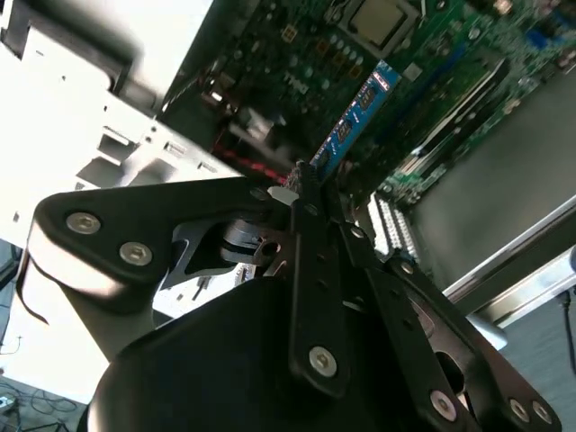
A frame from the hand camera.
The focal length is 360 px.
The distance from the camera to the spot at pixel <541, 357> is 1923 mm.
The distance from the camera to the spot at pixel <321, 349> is 69 mm.
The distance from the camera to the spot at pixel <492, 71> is 253 mm.
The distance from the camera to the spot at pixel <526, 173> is 277 mm.
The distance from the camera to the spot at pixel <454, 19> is 297 mm.
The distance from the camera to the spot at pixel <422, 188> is 386 mm.
